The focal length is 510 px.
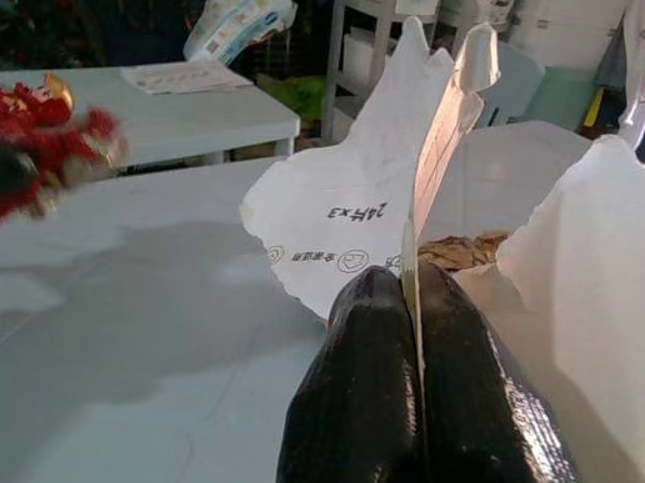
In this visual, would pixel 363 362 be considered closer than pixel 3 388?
Yes

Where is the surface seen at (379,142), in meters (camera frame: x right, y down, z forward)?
(0.017, -0.030, 0.157)

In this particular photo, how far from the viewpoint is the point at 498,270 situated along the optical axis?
0.119 m

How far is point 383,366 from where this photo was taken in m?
0.063

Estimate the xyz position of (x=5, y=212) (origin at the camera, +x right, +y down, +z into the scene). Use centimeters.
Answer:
(-14.0, -1.3, 23.4)

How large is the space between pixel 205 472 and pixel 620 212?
17.7 centimetres

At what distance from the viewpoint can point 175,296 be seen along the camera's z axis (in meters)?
0.289

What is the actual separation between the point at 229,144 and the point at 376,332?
3.851 feet

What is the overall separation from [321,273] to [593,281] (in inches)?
2.84

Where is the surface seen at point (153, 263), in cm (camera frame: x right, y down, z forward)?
(-10.1, 1.4, 31.0)

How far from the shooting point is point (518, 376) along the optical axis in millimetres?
64

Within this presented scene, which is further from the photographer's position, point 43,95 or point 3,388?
point 43,95

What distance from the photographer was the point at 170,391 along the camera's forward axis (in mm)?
234

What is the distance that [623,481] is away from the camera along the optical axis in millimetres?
75

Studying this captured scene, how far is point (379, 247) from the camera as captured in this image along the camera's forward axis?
13.3 cm

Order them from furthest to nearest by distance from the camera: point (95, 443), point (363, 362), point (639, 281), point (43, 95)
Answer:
point (43, 95), point (95, 443), point (639, 281), point (363, 362)

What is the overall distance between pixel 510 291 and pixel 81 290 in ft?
0.800

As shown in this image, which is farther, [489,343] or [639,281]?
[639,281]

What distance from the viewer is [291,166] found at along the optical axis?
169 mm

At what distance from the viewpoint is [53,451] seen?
20.4cm

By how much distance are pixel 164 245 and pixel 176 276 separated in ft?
0.113

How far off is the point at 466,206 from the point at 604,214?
0.346 m

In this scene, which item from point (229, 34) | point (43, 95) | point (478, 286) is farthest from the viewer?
point (229, 34)
